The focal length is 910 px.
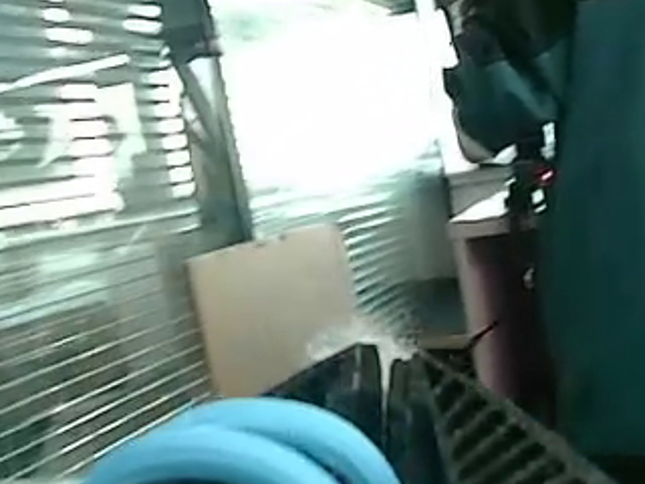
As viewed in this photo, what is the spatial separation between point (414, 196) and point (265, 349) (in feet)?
2.04

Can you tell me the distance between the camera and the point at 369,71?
1657mm

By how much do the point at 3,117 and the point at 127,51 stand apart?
0.21 meters

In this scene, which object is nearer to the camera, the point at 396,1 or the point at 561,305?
the point at 561,305

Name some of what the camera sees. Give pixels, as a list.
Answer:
- blue strap (238,440)

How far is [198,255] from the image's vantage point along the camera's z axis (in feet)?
3.83

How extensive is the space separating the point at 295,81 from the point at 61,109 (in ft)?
1.59

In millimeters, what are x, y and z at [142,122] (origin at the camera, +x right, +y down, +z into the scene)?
(-211, -142, 1110)

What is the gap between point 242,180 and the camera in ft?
4.16

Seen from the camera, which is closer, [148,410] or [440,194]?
[148,410]

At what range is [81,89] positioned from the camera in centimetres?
103.5

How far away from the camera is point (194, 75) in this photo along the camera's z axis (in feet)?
3.95

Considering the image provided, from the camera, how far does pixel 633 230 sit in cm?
85.7

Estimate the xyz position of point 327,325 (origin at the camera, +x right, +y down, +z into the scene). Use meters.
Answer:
(0.008, 0.128, 1.398)

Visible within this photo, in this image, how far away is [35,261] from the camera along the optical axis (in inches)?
37.77

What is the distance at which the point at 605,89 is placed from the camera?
2.838ft

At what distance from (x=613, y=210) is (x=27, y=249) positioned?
1.925ft
